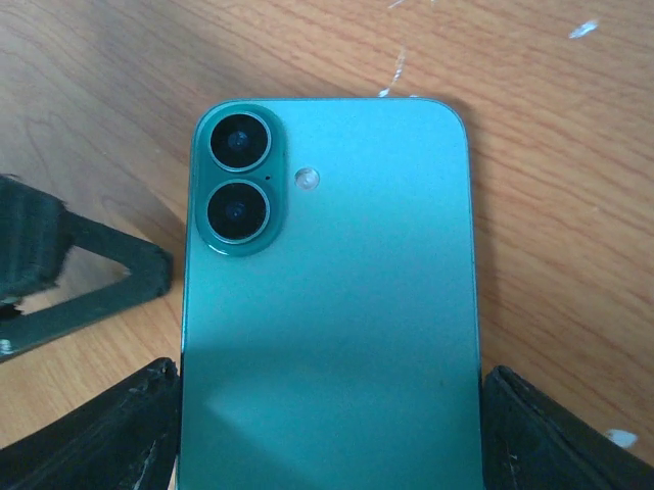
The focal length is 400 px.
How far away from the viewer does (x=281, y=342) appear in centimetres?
9.3

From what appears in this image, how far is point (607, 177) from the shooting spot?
94 millimetres

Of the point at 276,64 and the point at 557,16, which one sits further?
the point at 276,64

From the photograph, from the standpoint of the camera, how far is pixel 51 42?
211 millimetres

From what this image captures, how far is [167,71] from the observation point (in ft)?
0.549

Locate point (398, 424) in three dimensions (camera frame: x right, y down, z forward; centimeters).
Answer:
(1.6, 4.1, 9.0)

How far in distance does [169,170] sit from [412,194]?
0.104 meters

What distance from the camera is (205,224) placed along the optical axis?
0.097m

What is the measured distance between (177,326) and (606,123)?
144mm

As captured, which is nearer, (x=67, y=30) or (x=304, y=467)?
(x=304, y=467)

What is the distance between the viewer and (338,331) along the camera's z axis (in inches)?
3.67

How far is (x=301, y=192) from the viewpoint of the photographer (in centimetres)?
9.9

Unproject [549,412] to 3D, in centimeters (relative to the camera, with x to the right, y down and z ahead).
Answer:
(3.9, 3.0, 6.9)

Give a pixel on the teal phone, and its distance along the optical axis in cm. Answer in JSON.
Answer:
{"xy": [327, 306], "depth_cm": 9.4}

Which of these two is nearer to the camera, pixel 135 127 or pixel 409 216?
pixel 409 216

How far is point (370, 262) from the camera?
96 millimetres

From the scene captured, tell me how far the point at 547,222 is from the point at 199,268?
8.6 cm

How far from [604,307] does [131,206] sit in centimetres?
16.5
